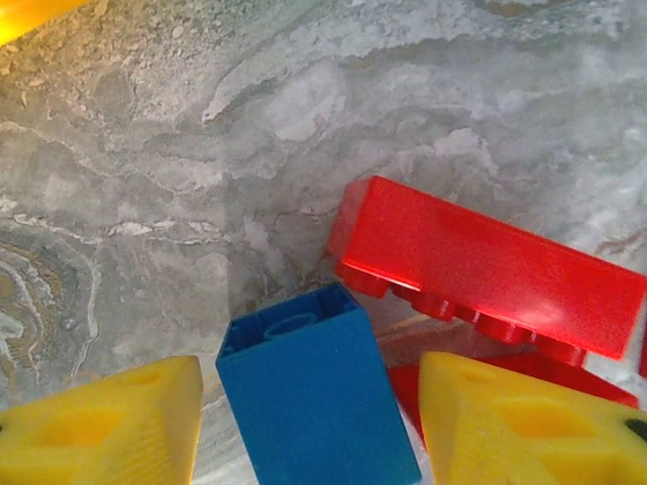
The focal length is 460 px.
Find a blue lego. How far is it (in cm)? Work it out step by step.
Position in the image: (299, 364)
Edge pixels: (239, 429), (388, 379)
Apparent size = √((388 − 239)² + (429 − 379)²) = 157 px
Real size ≈ 3.1 cm
Distance from the camera = focal length × real size / apparent size = 460 × 3.1 / 157 = 9.1 cm
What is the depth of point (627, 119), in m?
0.13
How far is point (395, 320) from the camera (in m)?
0.12
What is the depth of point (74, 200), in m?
0.12
